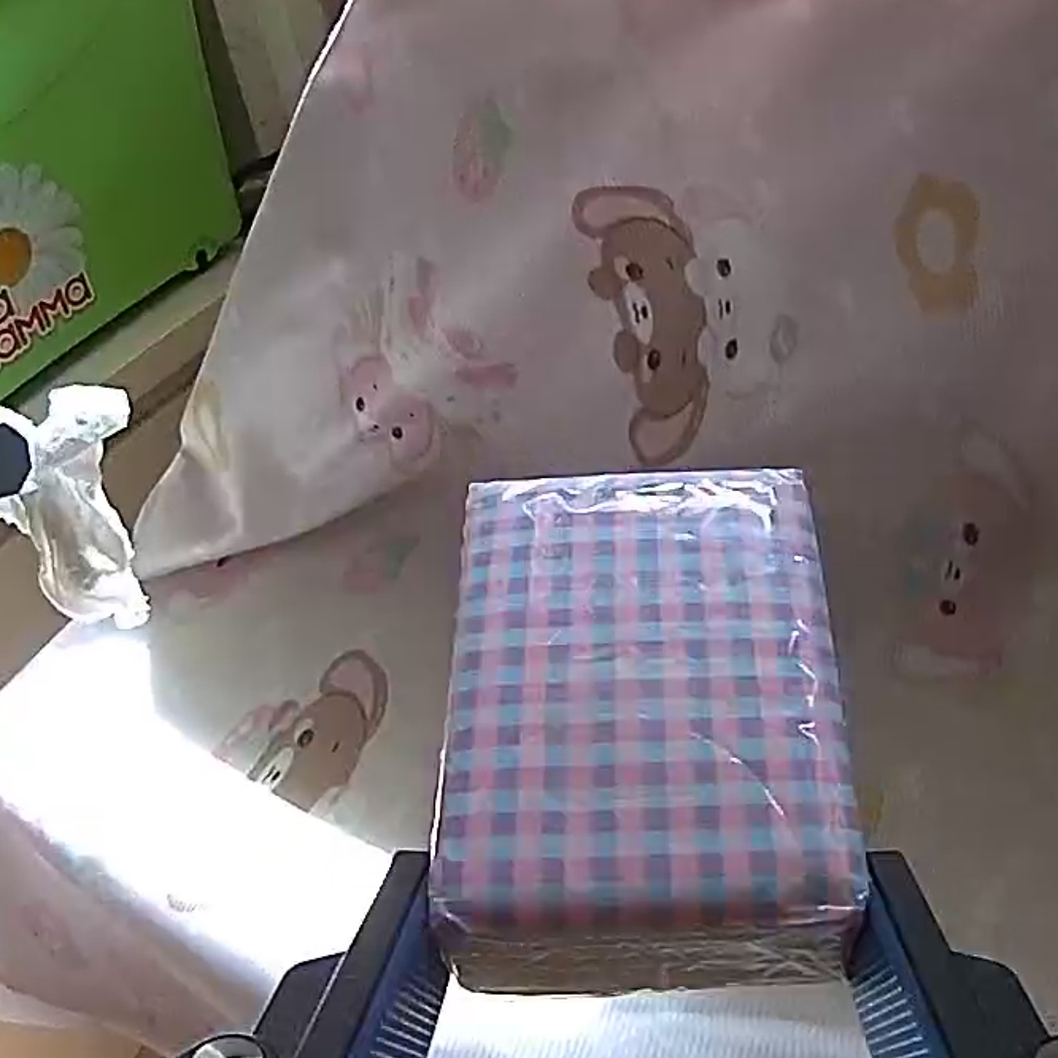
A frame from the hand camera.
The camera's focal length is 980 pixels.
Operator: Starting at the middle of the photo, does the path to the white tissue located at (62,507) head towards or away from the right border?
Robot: away from
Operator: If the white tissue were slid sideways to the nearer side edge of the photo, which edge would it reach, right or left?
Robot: left
